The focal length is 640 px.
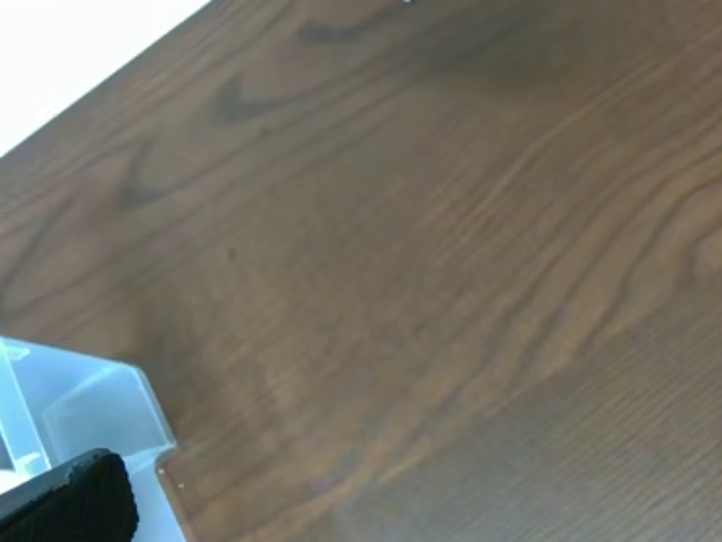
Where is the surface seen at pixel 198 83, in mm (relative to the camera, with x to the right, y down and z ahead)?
(-113, -132, 463)

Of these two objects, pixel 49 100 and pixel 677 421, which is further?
pixel 49 100

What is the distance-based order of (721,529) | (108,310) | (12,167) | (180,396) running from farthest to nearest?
(12,167) → (108,310) → (180,396) → (721,529)

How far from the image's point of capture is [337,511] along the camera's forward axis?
14.92 inches

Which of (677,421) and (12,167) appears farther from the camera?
(12,167)

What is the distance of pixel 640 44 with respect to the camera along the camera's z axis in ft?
1.220

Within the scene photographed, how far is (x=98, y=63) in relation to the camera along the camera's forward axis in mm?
470

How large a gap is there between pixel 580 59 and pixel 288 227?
213 millimetres

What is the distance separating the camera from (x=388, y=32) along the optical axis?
42.5 cm

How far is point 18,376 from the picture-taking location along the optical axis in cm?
33.9

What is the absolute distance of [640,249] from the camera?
1.152 ft

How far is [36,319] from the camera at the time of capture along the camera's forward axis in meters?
0.469

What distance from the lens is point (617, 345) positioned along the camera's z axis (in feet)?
1.135

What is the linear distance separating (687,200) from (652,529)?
18.4cm

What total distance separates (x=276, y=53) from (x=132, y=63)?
0.374 feet

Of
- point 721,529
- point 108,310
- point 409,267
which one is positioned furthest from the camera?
point 108,310

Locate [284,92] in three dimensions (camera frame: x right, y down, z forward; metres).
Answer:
(-0.050, -0.121, 0.441)

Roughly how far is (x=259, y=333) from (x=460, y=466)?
0.152 metres

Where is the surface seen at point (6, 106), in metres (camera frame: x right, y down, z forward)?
(-0.240, -0.112, 0.460)

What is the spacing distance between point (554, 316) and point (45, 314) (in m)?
0.349

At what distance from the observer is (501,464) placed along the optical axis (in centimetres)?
35.4

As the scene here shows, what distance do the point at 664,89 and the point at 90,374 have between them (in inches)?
15.33

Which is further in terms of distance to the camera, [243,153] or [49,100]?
[49,100]
